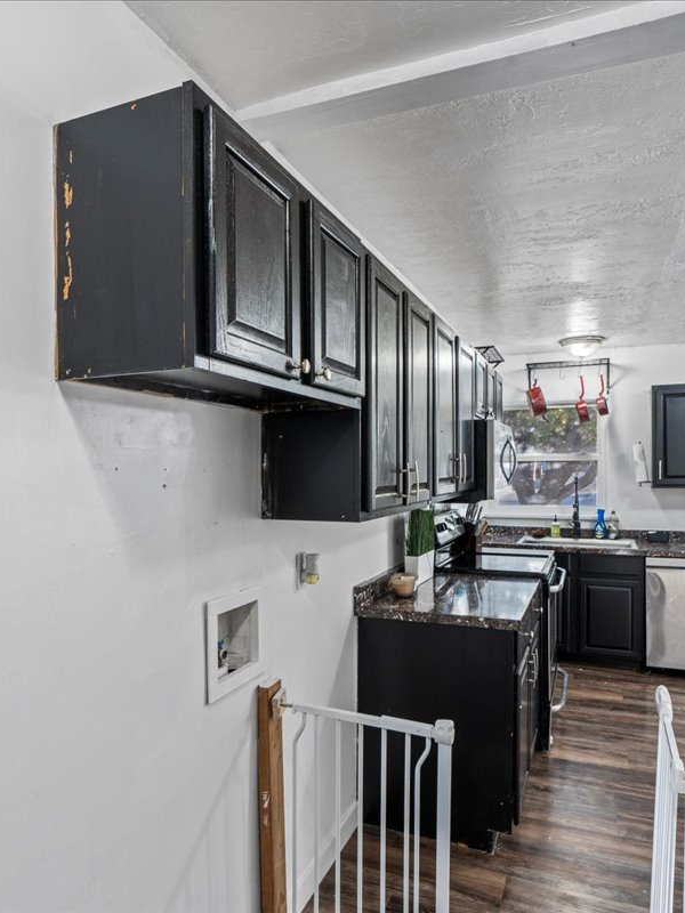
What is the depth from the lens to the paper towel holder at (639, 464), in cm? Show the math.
Edges: (637, 442), (643, 484)
Real size across the line of sight ≈ 34.4 cm
Size in the image = √((643 - 637)² + (484 - 442)²) = 42 px
Focal length ≈ 610 px
Distance from the camera = focal length × real size / size in the image = 610 × 34.4 / 42 = 499.6 cm
